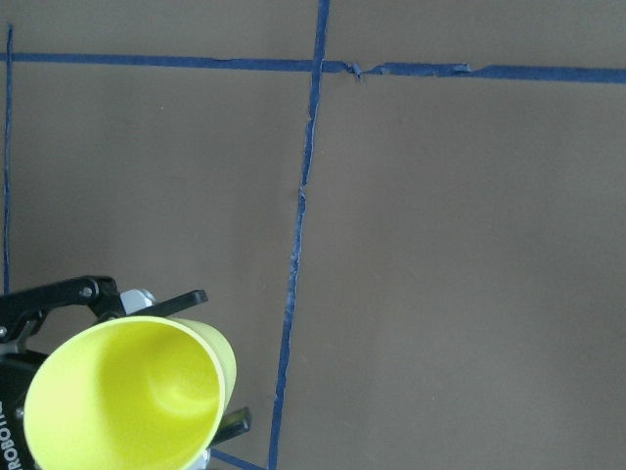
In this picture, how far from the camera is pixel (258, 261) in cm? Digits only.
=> 43.3
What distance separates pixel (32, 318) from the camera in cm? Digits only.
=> 22.5
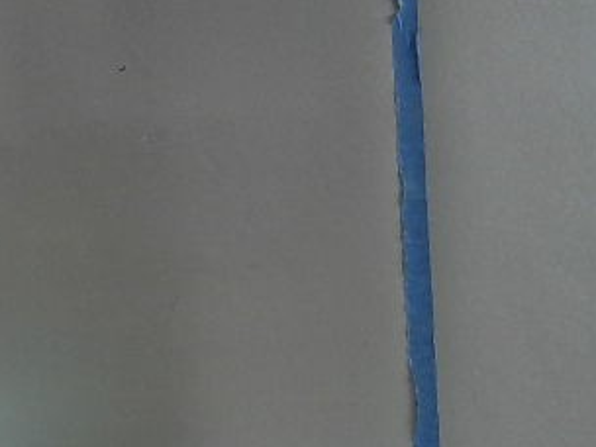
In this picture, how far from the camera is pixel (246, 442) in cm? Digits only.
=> 34.5
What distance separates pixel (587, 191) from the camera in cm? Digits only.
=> 35.2
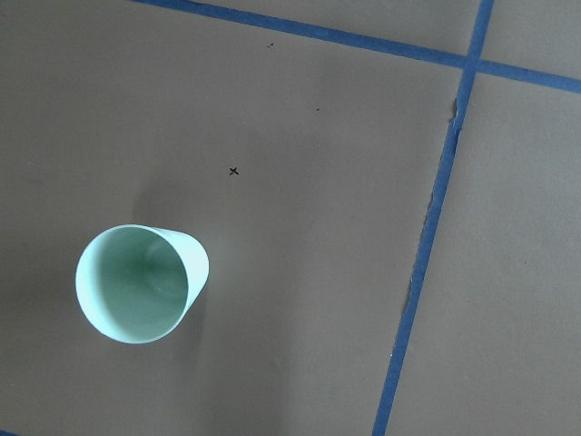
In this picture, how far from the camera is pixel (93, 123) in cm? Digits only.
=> 35.0
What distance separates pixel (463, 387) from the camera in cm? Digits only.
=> 33.6
